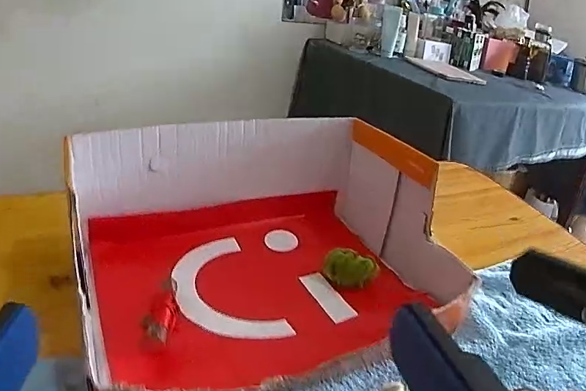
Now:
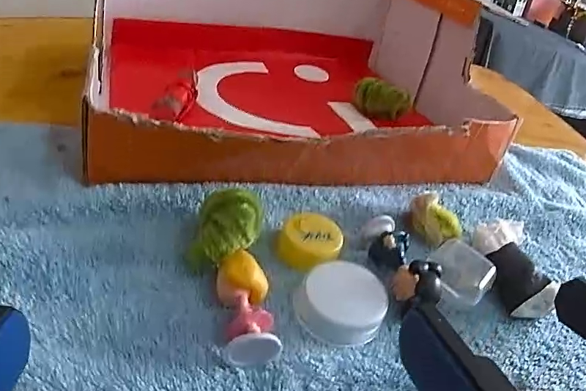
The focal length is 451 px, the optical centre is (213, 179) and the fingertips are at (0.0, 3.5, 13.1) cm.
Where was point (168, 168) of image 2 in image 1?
out of view
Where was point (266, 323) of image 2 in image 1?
out of view
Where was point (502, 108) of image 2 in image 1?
[463, 269]
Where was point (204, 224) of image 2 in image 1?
out of view
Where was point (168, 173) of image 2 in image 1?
out of view
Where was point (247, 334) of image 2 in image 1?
out of view
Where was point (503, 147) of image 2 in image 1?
[464, 311]
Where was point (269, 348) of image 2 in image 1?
out of view
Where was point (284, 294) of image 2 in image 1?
out of view
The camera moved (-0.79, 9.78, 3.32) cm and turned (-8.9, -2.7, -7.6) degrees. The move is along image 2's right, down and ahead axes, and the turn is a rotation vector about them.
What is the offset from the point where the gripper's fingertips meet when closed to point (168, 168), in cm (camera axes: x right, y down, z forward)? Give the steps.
In image 1: out of view, so can't triangulate
Depth by eye ≈ 21.8 cm
Right of the camera = (x − centre x) × depth ÷ focal length = (168 − 213) × 21.8 ÷ 451 = -2.2 cm
Down from the camera = (y − centre y) × depth ÷ focal length = (168 − 179) × 21.8 ÷ 451 = -0.5 cm
From the fingertips = (right, down, depth) − fingertips = (-2.2, -0.5, 21.8) − (0.0, 3.5, 13.1) = (-2.2, -4.0, 8.7) cm
Between the fingers? no
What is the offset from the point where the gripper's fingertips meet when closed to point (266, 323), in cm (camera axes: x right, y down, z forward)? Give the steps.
In image 1: out of view, so can't triangulate
Depth by eye ≈ 15.8 cm
Right of the camera ≈ 2.0 cm
Down from the camera ≈ 5.2 cm
From the fingertips = (right, down, depth) − fingertips = (2.0, 5.2, 15.8) − (0.0, 3.5, 13.1) = (2.0, 1.7, 2.7) cm
Between the fingers? no
